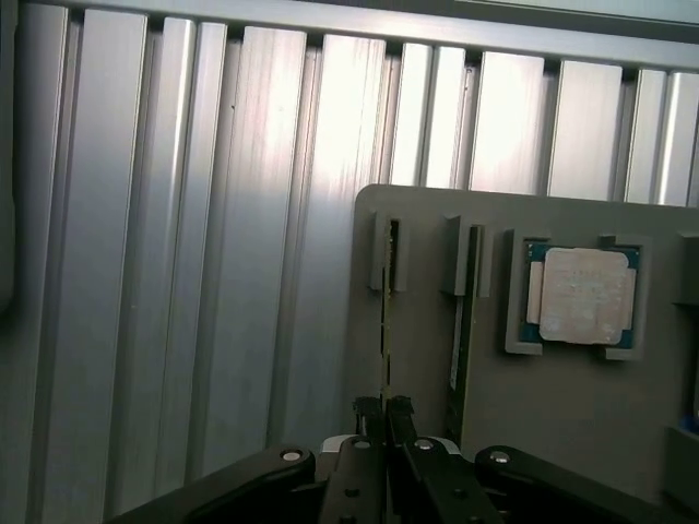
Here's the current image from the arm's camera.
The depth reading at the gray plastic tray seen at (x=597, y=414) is 8.2 in.
